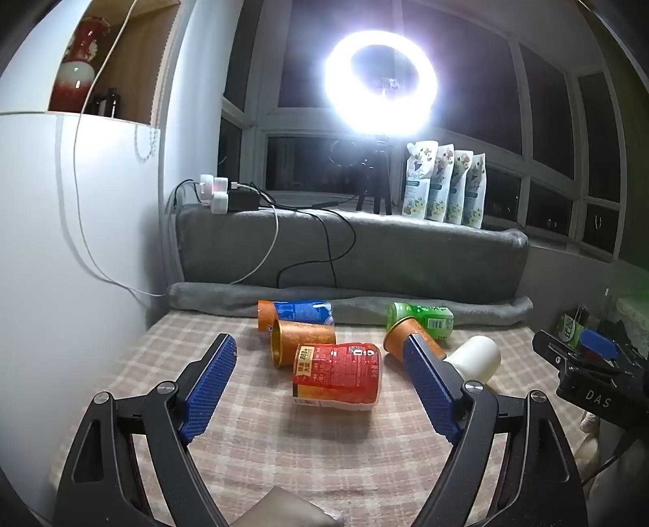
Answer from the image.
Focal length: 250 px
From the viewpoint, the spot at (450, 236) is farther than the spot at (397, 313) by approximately 6 centimetres.
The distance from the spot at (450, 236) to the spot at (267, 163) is 101 centimetres.
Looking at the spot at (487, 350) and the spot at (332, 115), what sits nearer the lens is the spot at (487, 350).
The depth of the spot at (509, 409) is 6 centimetres.
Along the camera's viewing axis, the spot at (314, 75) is 99 centimetres out.
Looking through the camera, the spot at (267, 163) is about 118 centimetres away.
